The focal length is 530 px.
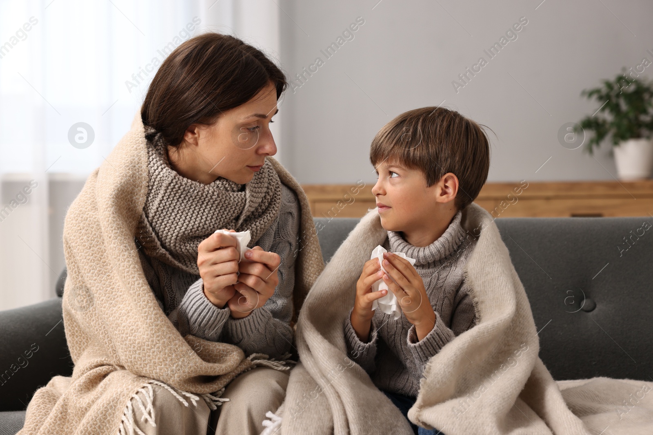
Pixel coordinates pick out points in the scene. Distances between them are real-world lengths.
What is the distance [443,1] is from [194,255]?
2.45 m

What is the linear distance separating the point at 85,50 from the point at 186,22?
0.57 metres

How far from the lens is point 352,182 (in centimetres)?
306

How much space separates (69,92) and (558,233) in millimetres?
1921

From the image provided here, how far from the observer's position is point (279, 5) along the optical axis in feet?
9.66

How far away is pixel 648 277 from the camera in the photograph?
127cm

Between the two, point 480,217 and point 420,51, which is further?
point 420,51

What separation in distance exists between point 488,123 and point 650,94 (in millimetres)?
794

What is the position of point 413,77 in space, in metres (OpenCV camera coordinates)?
(0.49, -0.79, 2.99)

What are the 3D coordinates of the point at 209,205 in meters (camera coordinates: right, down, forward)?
(-0.23, -0.02, 1.03)

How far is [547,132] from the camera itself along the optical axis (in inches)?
118

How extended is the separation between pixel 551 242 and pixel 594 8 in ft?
7.16

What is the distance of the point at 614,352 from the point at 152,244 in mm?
1075

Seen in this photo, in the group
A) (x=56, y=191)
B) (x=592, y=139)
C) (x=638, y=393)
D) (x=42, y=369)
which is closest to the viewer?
(x=638, y=393)

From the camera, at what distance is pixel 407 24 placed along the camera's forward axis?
9.71 feet

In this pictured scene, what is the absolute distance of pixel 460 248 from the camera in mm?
1098

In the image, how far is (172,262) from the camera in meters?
1.03

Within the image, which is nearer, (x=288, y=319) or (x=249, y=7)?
(x=288, y=319)

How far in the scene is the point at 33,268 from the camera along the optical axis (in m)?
2.12

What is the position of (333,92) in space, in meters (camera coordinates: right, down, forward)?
(0.04, -0.72, 3.03)

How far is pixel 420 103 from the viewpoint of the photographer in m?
3.00

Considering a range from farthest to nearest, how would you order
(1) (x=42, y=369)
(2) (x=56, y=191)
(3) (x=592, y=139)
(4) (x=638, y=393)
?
(3) (x=592, y=139), (2) (x=56, y=191), (1) (x=42, y=369), (4) (x=638, y=393)

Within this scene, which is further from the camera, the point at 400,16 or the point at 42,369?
the point at 400,16
